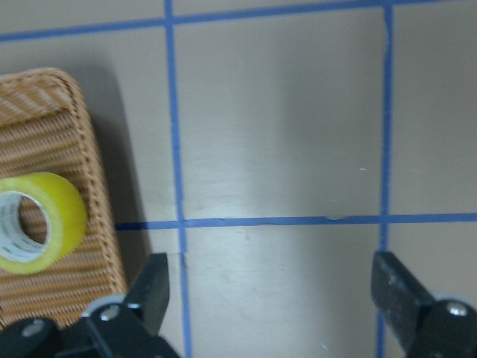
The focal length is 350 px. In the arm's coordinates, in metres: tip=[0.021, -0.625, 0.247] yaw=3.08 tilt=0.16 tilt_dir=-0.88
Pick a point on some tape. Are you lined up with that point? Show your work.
Tape: at (60, 203)
Spot straight below the gripper: (283, 190)
Offset right in the picture ≈ -0.242 m
Offset up in the picture ≈ -0.007 m
Picture right, in the arm's axes = (cos(yaw), sin(yaw)) = (cos(3.08), sin(3.08)) = (-0.998, 0.062)
Picture up, in the arm's axes = (-sin(yaw), cos(yaw)) = (-0.062, -0.998)
Move = offset right × picture right + offset up × picture up = -0.242 × (-0.998, 0.062) + (-0.007) × (-0.062, -0.998) = (0.242, -0.008) m
New position = tip + move = (0.021, -0.625) + (0.242, -0.008) = (0.263, -0.633) m
Distance to move = √(0.242² + (-0.008)²) = 0.242 m
Lined up (within 0.02 m)? 0.242 ≥ 0.02, so no
